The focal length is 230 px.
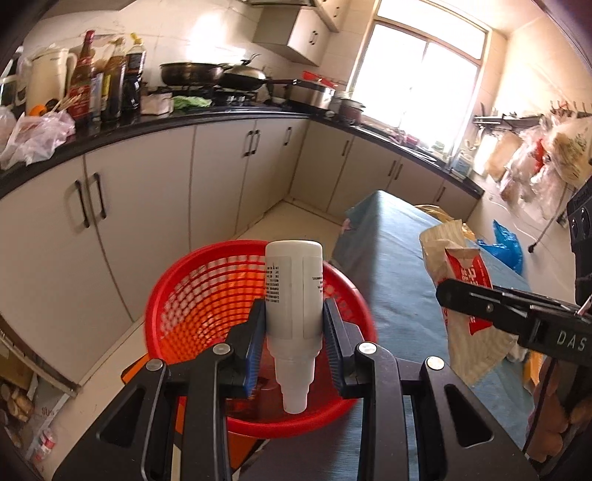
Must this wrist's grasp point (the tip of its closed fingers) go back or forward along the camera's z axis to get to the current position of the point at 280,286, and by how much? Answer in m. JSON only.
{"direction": "back", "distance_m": 0.023}

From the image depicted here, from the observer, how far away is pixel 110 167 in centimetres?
40.1

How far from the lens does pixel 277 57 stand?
149.8 cm

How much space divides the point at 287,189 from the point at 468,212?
1.501 meters

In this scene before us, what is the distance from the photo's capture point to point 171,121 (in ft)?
1.684

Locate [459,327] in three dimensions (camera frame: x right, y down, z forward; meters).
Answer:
(0.103, 0.051, 0.108)

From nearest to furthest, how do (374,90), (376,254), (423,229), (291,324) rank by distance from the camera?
(291,324) → (376,254) → (423,229) → (374,90)

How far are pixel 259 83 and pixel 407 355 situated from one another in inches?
52.94

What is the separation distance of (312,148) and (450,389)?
177.5 centimetres

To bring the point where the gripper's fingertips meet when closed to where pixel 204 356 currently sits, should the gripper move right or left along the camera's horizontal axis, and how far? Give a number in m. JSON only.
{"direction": "left", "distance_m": 0.033}

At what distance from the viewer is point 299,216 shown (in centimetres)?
181.3

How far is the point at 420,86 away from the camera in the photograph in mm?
1497

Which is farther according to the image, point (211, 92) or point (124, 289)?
point (211, 92)

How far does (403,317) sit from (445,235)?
12.3 centimetres

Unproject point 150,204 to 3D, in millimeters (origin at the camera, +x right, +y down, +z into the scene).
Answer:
(-451, -129, 601)

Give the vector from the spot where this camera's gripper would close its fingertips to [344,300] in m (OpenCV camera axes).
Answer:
(0.055, 0.025, 0.107)

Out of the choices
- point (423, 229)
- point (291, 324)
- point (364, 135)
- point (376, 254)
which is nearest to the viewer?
point (291, 324)

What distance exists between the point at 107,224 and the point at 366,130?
74.50 inches

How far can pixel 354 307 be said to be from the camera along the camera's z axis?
0.226m

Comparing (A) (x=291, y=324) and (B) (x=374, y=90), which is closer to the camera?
(A) (x=291, y=324)

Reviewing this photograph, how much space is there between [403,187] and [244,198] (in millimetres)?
1127

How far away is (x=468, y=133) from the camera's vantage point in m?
1.402

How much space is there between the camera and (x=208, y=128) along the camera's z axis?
26.86 inches

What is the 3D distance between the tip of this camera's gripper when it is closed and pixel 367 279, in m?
0.177

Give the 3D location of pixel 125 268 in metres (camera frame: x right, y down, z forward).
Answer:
(-0.552, 0.072, 0.592)

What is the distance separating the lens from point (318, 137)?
157.5 centimetres

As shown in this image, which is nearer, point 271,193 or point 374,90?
point 271,193
